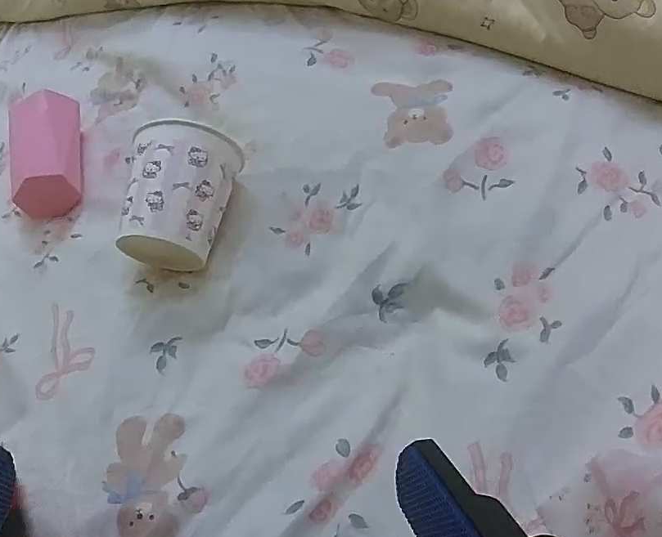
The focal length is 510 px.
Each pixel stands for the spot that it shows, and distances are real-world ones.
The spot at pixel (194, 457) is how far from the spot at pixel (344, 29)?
12.4 inches

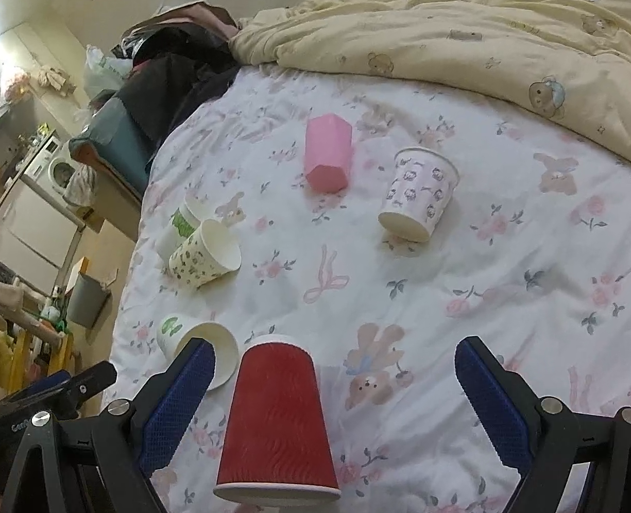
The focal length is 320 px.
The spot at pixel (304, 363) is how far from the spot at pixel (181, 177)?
19.3 inches

